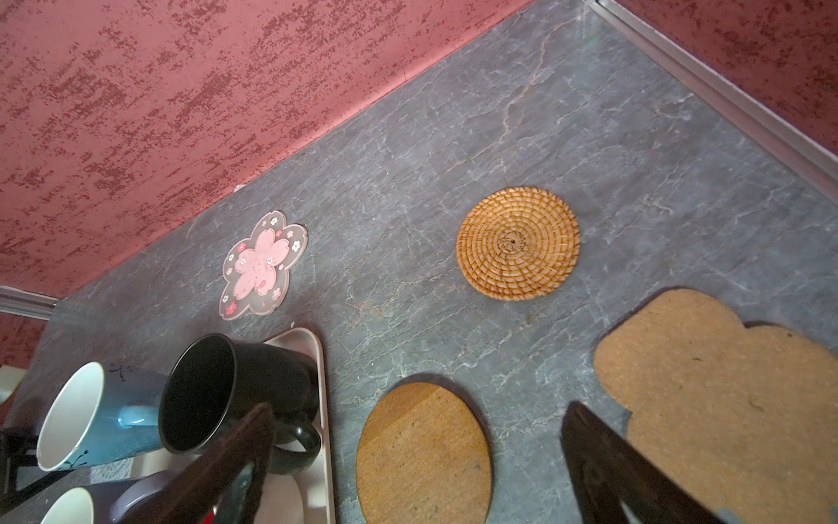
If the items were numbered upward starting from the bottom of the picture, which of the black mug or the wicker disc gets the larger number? The wicker disc.
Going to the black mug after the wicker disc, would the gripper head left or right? Left.
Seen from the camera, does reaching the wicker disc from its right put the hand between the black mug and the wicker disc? No.
